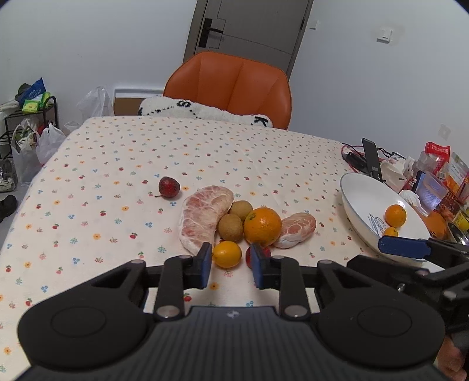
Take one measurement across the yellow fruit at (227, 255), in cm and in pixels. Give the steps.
Real size: about 2.4 cm
Endpoints: (227, 241), (227, 268)
Size in the image = 268 - 241 = 27 px
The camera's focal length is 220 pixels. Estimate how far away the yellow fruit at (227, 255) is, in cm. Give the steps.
Depth = focal length * real size / size in the image = 220 * 2.4 / 27 = 19.6 cm
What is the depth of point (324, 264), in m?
0.099
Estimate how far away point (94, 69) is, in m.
1.145
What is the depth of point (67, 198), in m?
0.199
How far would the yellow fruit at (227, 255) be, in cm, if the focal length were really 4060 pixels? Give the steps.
Depth = focal length * real size / size in the image = 4060 * 2.4 / 27 = 360.9 cm
